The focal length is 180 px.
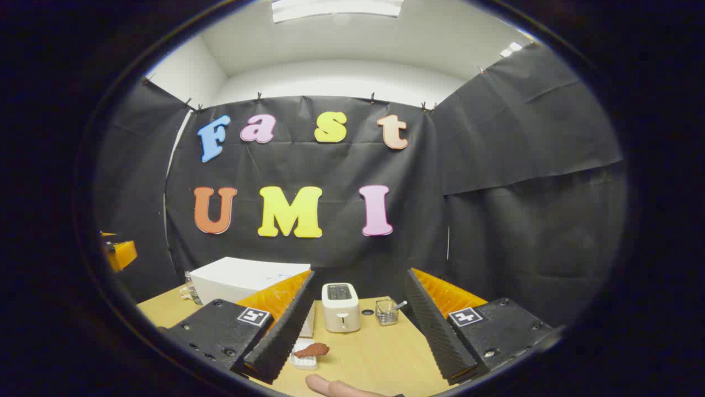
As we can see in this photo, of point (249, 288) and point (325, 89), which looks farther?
point (325, 89)

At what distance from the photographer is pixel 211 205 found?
792 mm

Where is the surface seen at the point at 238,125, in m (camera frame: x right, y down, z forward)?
(-0.738, -0.541, 0.899)

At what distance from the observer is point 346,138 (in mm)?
1026

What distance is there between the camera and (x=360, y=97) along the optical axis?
1.14 metres

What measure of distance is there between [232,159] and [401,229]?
1106 mm

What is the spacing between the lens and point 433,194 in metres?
1.00

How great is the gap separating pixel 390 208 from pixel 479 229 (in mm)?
503

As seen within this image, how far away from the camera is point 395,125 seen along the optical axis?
1064 millimetres

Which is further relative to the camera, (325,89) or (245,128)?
(325,89)

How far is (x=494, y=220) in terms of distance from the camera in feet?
2.01

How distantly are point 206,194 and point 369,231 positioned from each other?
0.99 metres

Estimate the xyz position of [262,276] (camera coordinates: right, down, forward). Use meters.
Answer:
(-0.335, 0.324, 0.542)

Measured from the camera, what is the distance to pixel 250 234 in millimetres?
852

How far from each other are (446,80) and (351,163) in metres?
1.59

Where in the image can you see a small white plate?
(303, 361)

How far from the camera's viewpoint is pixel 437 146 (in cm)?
105.8

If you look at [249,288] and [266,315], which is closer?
[266,315]
